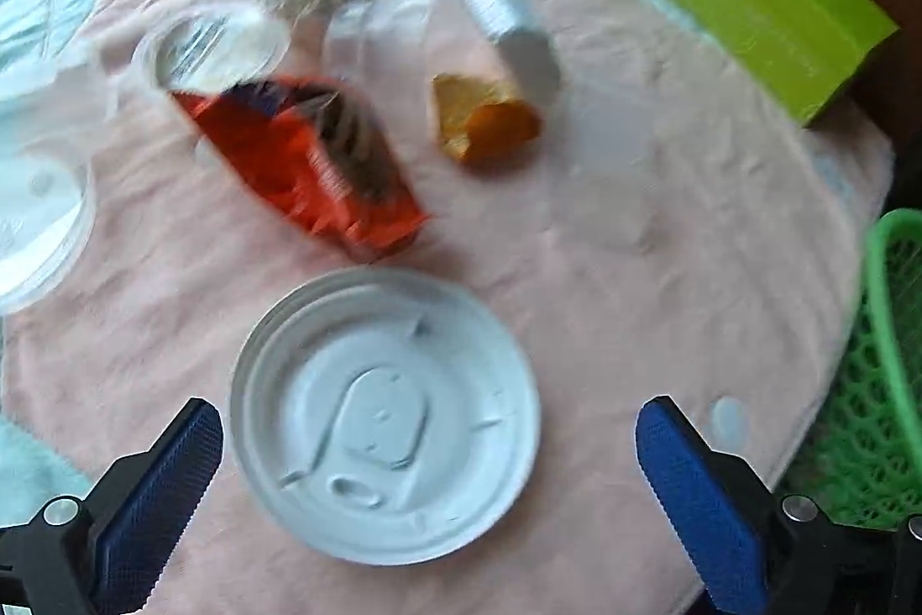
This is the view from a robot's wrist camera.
[request] What gripper opening do I need for the orange snack wrapper at pixel (302, 143) in cm?
[reply] 4.7 centimeters.
[request] If I'm looking through this camera, how far away is the orange snack wrapper at pixel (302, 143) in cm?
[reply] 15.6 centimeters.
[request] Where along the depth axis is the round lid at pixel (382, 401), counting from the camera in cm?
[reply] 16.5 centimeters.
